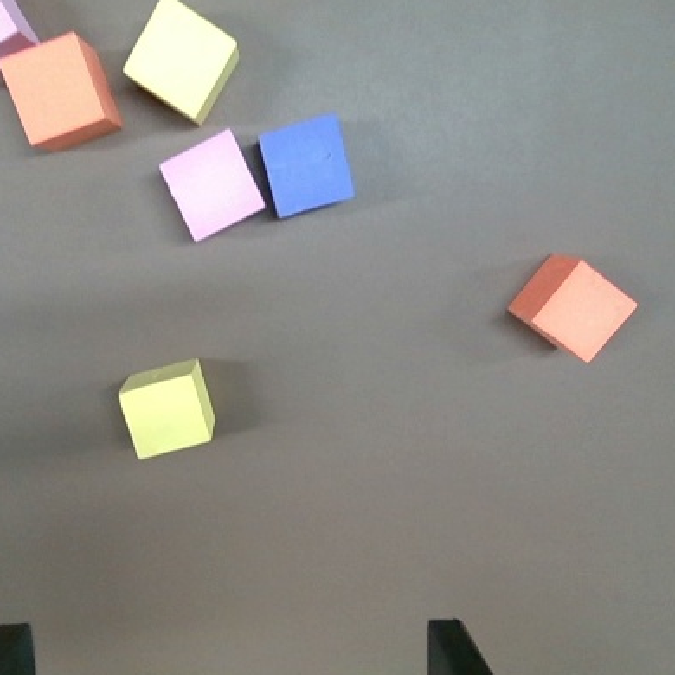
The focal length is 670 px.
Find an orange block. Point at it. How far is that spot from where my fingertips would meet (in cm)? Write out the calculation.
Where the fingertips would meet: pixel (233, 630), depth ≈ 16.4 cm
Orange block: pixel (572, 305), depth ≈ 52.5 cm
Forward = object depth - fingertip depth = 52.5 - 16.4 = 36.1 cm
Right of the fingertips ≈ 24.2 cm
Down from the fingertips ≈ -12.4 cm
Distance = √(forward² + right² + down²) = √(36.1² + 24.2² + (-12.4)²) = 45.2 cm
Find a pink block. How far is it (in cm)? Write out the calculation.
Pixel: (210, 180)
Edges: (194, 148), (232, 224)
Size in the image = √((232 - 194)² + (224 - 148)²) = 85 px
Actual size ≈ 6.0 cm
Depth = focal length · actual size / size in the image = 670 · 6.0 / 85 = 47.3 cm
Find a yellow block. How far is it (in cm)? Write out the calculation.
Pixel: (182, 59)
Edges: (142, 31), (223, 85)
Size in the image = √((223 - 142)² + (85 - 31)²) = 97 px
Actual size ≈ 6.6 cm
Depth = focal length · actual size / size in the image = 670 · 6.6 / 97 = 45.6 cm
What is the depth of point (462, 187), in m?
0.56
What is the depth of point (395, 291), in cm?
57.9
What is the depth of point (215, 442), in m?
0.61
